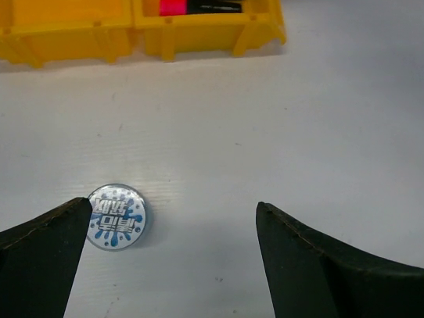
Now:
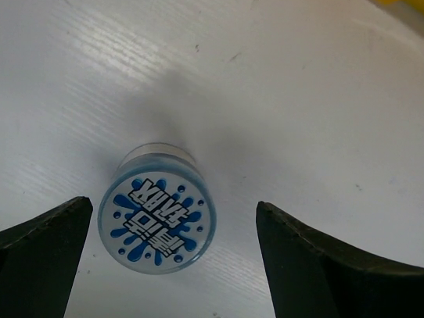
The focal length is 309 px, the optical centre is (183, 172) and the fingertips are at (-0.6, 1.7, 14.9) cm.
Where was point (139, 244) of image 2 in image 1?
[113, 234]
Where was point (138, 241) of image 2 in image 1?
[111, 232]
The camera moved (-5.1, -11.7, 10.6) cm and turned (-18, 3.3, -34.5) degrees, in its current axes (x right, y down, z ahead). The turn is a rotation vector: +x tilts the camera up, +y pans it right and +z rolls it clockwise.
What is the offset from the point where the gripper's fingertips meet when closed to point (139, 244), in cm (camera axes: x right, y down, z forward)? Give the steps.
In image 1: (113, 234)
Lens distortion: small
With the camera's turn undone = (113, 234) rotated by (18, -3.3, 34.5) degrees = (100, 85)
Disparity in y = 85 - 244 = -159 px
Pixels from centre = 85 - 172 = -87 px
Depth = (focal length × move down - pixels from centre × move ahead) / disparity = (309 × (-11.7) - (-87) × 10.6) / (-159) = (-3615.3 - (-922.2)) / (-159) = -2693.1 / (-159) = 16.9 cm
Right of the camera = (x - centre x) × depth / focal length = (139 - 183) × 16.9 / 309 = -2.4 cm
Down from the camera = (y - centre y) × depth / focal length = (244 - 172) × 16.9 / 309 = 3.9 cm
Offset = (right, down, depth) - fingertips = (-2.4, 3.9, 16.9) - (-0.6, 1.7, 14.9) = (-1.8, 2.2, 2.0) cm
Between the fingers? no
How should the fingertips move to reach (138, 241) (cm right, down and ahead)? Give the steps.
In image 1: (111, 232)
Lens distortion: small
With the camera's turn undone = (111, 232) rotated by (18, -3.3, 34.5) degrees = (99, 82)
Disparity in y = 82 - 241 = -159 px
Pixels from centre = 82 - 172 = -90 px
Depth = (focal length × move down - pixels from centre × move ahead) / disparity = (309 × (-11.7) - (-90) × 10.6) / (-159) = (-3615.3 - (-954)) / (-159) = -2661.3 / (-159) = 16.7 cm
Right of the camera = (x - centre x) × depth / focal length = (138 - 183) × 16.7 / 309 = -2.4 cm
Down from the camera = (y - centre y) × depth / focal length = (241 - 172) × 16.7 / 309 = 3.7 cm
Offset = (right, down, depth) - fingertips = (-2.4, 3.7, 16.7) - (-0.6, 1.7, 14.9) = (-1.8, 2.0, 1.8) cm
Between the fingers? no
